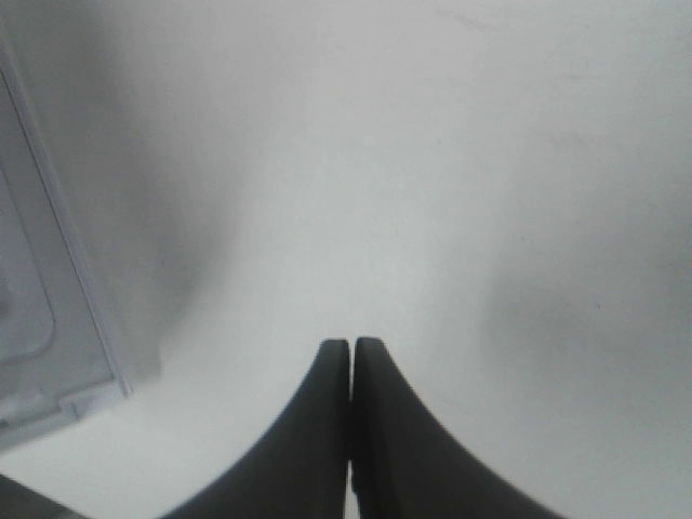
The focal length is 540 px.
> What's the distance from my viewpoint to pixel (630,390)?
Pixel (630,390) is at a depth of 19.7 centimetres.
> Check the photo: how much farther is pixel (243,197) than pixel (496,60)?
Subtracting the depth of pixel (496,60) from that of pixel (243,197) gives 3.4 centimetres.
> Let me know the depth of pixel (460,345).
Pixel (460,345) has a depth from the camera of 21.5 centimetres.
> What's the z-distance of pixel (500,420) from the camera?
Along the camera's viewing axis, pixel (500,420) is 21.1 centimetres out.
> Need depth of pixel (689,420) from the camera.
The estimated depth of pixel (689,420) from the camera is 19.2 centimetres.
